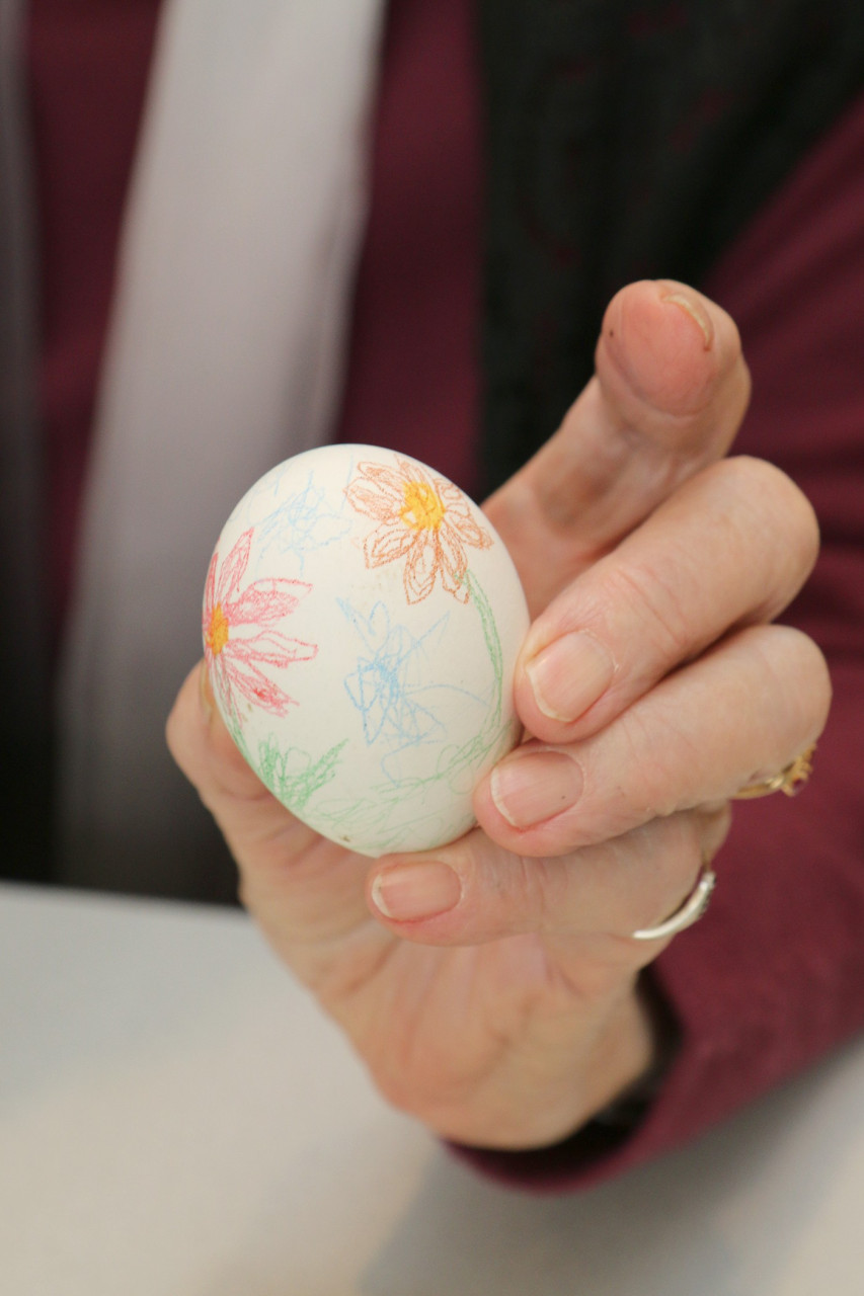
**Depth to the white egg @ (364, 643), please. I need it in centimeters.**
~18.3 cm

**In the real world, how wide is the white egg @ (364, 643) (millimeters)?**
~44 mm

